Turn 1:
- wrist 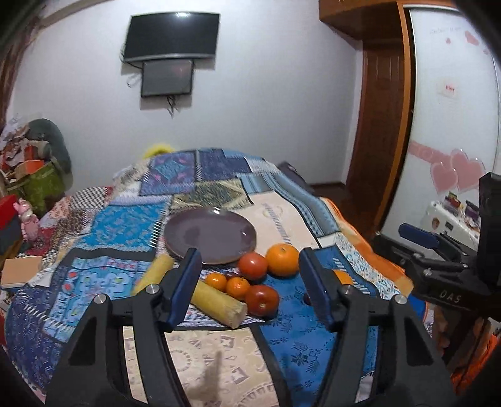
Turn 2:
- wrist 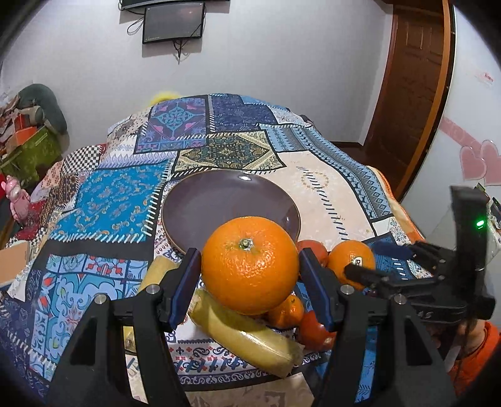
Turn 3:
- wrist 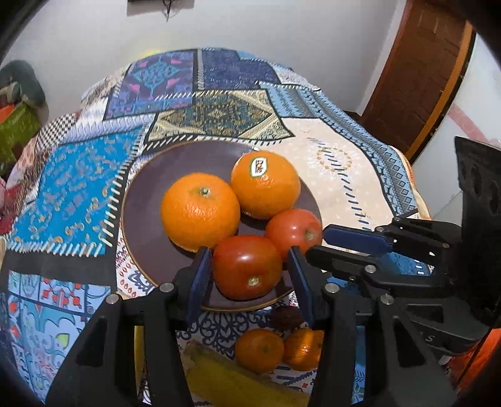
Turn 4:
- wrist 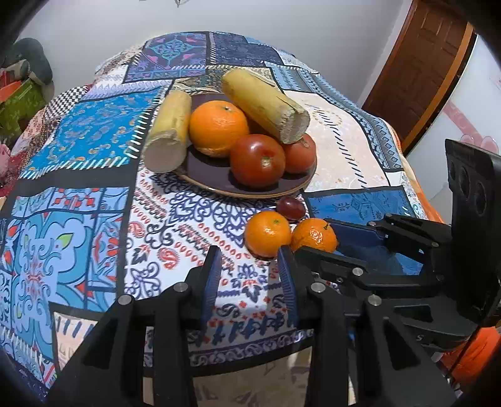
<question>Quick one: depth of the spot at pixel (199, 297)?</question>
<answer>0.075 m.</answer>
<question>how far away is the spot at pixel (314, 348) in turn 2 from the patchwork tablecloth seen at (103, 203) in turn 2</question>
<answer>About 0.367 m, straight-line.</answer>
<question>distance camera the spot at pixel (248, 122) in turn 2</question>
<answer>Somewhere near 0.545 m.</answer>
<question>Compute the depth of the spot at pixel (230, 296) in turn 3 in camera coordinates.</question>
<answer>I'd say 0.119 m.</answer>
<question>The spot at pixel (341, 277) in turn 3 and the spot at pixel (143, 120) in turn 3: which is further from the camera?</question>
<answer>The spot at pixel (143, 120) in turn 3 is the more distant one.</answer>
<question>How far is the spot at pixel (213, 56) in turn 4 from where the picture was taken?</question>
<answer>The spot at pixel (213, 56) in turn 4 sits about 0.390 m away.</answer>
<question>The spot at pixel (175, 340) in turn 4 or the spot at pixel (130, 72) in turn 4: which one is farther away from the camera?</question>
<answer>The spot at pixel (130, 72) in turn 4 is the farther one.</answer>
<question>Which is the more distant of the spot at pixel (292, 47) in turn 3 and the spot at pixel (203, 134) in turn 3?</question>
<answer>The spot at pixel (292, 47) in turn 3 is further away.</answer>
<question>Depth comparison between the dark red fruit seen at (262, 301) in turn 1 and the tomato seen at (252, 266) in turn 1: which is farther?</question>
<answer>I think the tomato.</answer>
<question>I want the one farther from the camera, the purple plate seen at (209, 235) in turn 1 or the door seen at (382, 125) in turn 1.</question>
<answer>Looks like the door.</answer>
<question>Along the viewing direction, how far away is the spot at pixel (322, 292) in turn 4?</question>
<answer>Close to 0.072 m.</answer>
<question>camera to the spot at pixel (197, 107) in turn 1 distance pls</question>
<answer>Roughly 1.369 m.</answer>
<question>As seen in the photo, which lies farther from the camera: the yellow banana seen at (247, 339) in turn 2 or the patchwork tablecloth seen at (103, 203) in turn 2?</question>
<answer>Looks like the patchwork tablecloth.</answer>
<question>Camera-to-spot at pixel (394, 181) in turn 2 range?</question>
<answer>Depth: 1.619 m.</answer>
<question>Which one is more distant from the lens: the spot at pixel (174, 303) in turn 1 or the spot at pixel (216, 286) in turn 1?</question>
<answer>The spot at pixel (216, 286) in turn 1 is farther.</answer>
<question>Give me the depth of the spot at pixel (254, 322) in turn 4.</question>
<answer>0.106 m from the camera.</answer>
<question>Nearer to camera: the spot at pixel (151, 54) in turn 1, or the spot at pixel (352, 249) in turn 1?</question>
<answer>The spot at pixel (352, 249) in turn 1 is nearer the lens.</answer>
